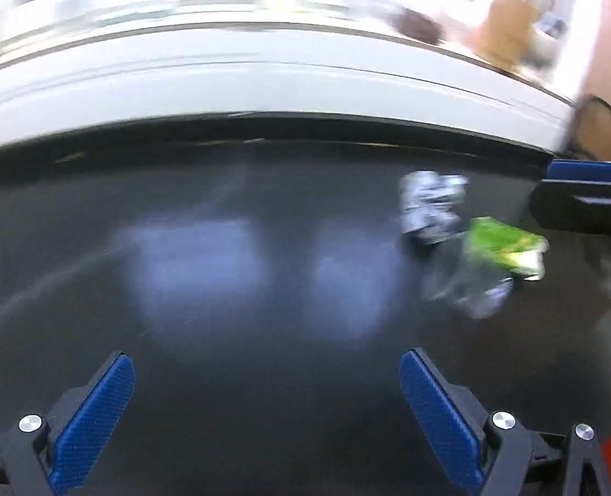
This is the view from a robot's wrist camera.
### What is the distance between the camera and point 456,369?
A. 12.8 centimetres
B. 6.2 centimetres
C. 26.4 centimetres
C. 26.4 centimetres

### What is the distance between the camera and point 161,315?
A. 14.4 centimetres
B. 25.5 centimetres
B. 25.5 centimetres

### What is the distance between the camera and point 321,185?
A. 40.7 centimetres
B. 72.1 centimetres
A. 40.7 centimetres

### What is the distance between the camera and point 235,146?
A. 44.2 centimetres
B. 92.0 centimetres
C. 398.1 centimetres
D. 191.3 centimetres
A. 44.2 centimetres

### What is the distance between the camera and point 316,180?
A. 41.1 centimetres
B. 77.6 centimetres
A. 41.1 centimetres

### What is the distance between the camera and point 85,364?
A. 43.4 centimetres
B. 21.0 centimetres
B. 21.0 centimetres

